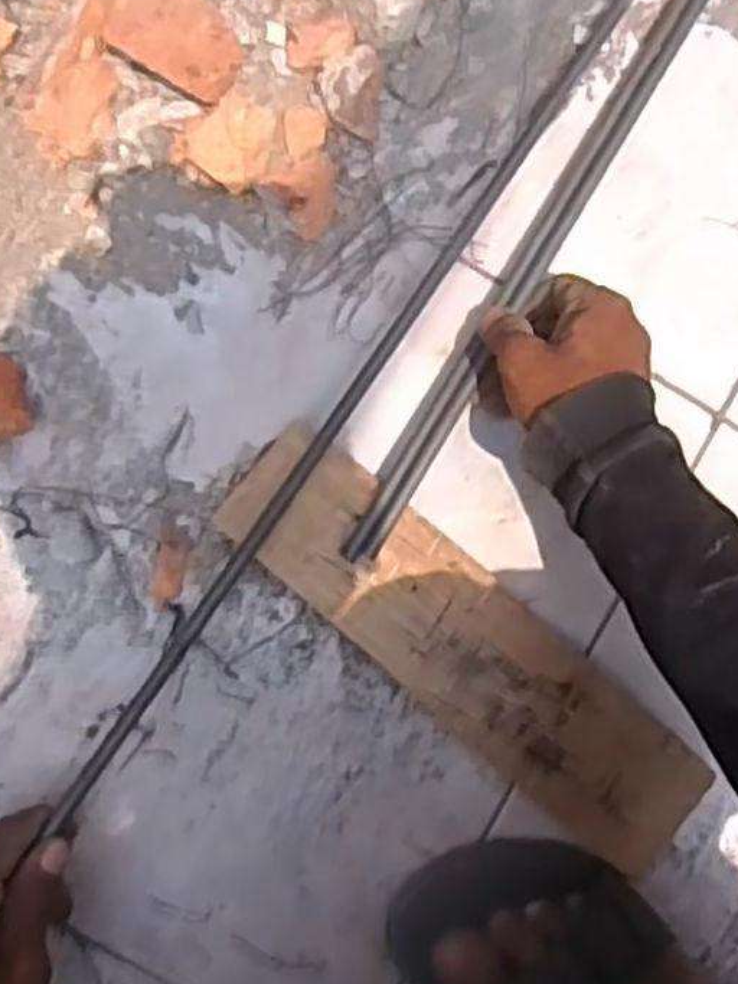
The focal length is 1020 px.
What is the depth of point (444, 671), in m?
0.527
